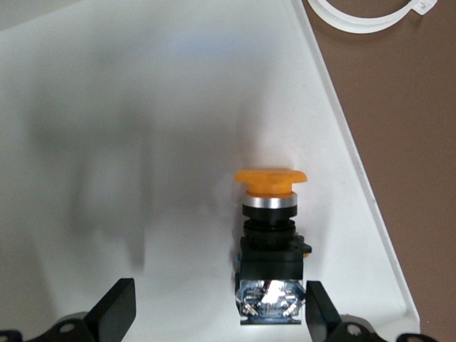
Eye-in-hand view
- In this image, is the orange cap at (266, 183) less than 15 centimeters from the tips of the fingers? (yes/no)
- Yes
